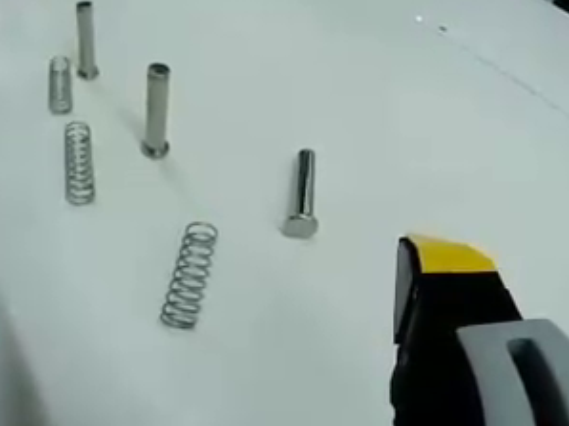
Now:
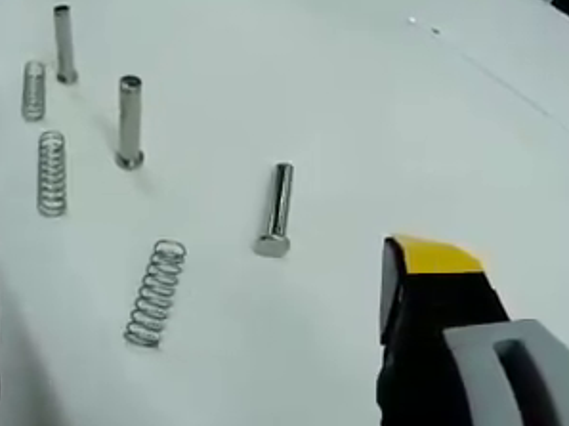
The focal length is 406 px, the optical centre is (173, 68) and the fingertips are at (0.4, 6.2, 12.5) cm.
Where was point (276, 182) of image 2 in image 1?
[300, 167]
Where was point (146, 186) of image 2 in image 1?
[172, 174]
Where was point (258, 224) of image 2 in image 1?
[285, 206]
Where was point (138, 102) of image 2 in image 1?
[166, 89]
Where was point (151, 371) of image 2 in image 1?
[184, 355]
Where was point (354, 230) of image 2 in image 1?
[375, 214]
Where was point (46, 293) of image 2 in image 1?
[77, 279]
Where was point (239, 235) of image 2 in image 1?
[267, 218]
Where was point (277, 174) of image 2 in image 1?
[300, 160]
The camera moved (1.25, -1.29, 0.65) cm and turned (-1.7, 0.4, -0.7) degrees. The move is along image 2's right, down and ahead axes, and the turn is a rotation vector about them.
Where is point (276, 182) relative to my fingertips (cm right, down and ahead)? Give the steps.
Same point in image 1: (300, 167)
Lens distortion: small
Corrected for the turn = (300, 167) rotated by (1.7, -0.4, 0.7) degrees = (295, 156)
Disparity in y = 156 - 182 = -26 px
Pixels from centre = 156 - 68 = 88 px
Depth = (focal length × move down - pixels from centre × move ahead) / disparity = (406 × (-1.29) - 88 × 0.65) / (-26) = (-523.74 - 57.2) / (-26) = -580.94 / (-26) = 22.3 cm
Right of the camera ≈ 6.0 cm
Down from the camera ≈ 6.6 cm
Offset = (right, down, depth) - fingertips = (6.0, 6.6, 22.3) - (0.4, 6.2, 12.5) = (5.6, 0.4, 9.8) cm
Between the fingers? no
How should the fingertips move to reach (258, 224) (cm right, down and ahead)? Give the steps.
Same point in image 1: (285, 206)
Lens distortion: noticeable, but triangulation still works here
Corrected for the turn = (285, 206) rotated by (1.7, -0.4, 0.7) degrees = (279, 194)
Disparity in y = 194 - 224 = -30 px
Pixels from centre = 194 - 68 = 126 px
Depth = (focal length × move down - pixels from centre × move ahead) / disparity = (406 × (-1.29) - 126 × 0.65) / (-30) = (-523.74 - 81.9) / (-30) = -605.64 / (-30) = 20.2 cm
Right of the camera ≈ 4.5 cm
Down from the camera ≈ 8.3 cm
Offset = (right, down, depth) - fingertips = (4.5, 8.3, 20.2) - (0.4, 6.2, 12.5) = (4.1, 2.1, 7.7) cm
Between the fingers? no
